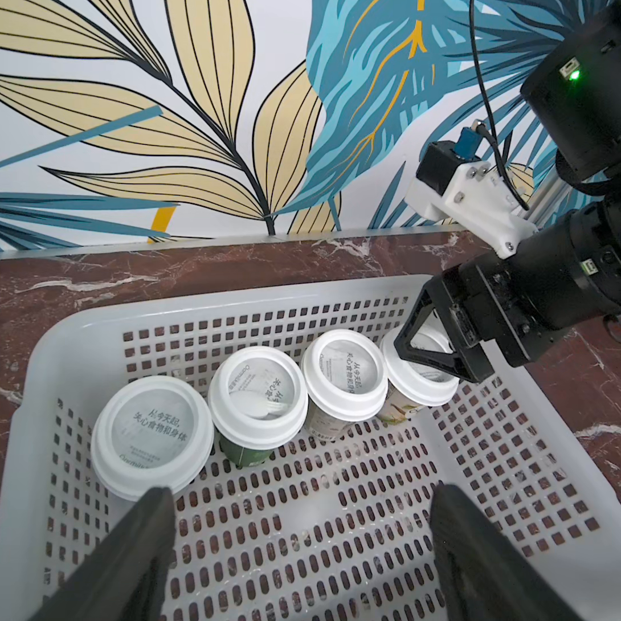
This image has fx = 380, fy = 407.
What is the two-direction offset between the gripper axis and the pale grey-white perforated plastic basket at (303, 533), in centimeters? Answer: right 0.2; down 20.2
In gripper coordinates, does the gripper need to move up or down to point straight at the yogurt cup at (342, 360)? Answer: down
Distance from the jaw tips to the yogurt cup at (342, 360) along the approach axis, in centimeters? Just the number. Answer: 19.4
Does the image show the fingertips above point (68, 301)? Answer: no
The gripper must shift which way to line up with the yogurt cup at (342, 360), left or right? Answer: right
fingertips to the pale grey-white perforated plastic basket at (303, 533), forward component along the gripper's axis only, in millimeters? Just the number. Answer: 118
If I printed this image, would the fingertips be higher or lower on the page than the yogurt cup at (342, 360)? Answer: lower
